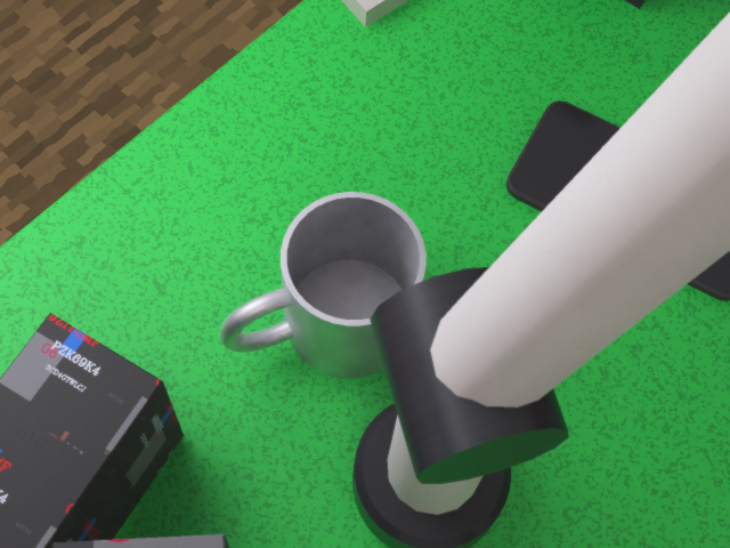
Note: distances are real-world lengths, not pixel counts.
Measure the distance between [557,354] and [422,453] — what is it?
0.246 ft

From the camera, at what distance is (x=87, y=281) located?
2.184ft

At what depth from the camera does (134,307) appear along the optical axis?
661mm

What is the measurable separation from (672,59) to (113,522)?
421 mm

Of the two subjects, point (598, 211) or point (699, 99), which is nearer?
point (699, 99)

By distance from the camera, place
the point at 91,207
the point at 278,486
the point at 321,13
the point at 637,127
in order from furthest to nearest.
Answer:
the point at 321,13 > the point at 91,207 > the point at 278,486 > the point at 637,127

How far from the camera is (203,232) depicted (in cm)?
67.9

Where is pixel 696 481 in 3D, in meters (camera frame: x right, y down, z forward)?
(0.173, 0.108, 0.636)

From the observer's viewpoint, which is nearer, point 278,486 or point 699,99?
point 699,99

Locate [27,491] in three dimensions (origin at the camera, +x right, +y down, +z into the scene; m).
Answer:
(-0.146, 0.094, 0.525)

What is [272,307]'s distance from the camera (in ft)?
1.93

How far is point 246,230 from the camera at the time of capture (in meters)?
0.68

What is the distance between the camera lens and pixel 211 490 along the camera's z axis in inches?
24.58

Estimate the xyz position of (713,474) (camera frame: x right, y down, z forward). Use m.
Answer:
(0.182, 0.105, 0.637)

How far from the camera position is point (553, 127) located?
27.72 inches

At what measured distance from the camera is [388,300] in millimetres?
455

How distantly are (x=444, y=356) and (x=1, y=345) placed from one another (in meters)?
0.31

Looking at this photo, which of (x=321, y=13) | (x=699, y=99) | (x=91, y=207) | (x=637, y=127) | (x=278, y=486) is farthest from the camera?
(x=321, y=13)

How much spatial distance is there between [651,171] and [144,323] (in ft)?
1.31

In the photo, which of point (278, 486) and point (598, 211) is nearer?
point (598, 211)

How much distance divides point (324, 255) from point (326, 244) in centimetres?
1.3

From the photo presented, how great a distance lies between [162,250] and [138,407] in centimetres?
15.2

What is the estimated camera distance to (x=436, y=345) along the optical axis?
0.43 m
